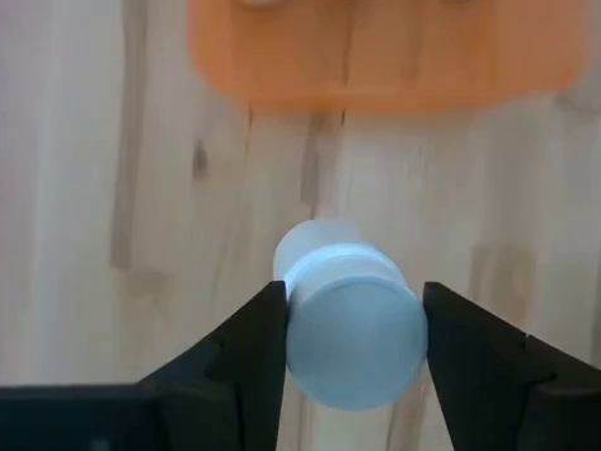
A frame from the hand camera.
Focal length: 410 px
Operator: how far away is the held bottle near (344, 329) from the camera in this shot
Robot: 9.6 cm
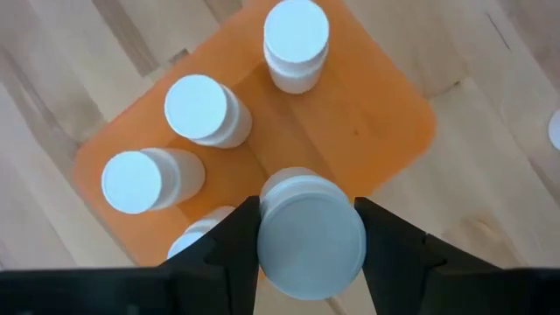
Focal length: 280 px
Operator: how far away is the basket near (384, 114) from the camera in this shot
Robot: 22.2 cm
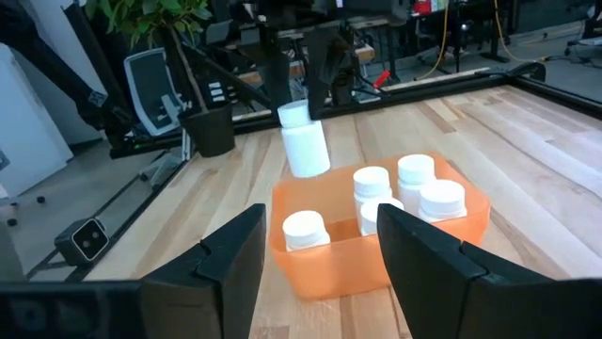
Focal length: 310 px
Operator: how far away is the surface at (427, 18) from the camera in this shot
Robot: 340.0 cm
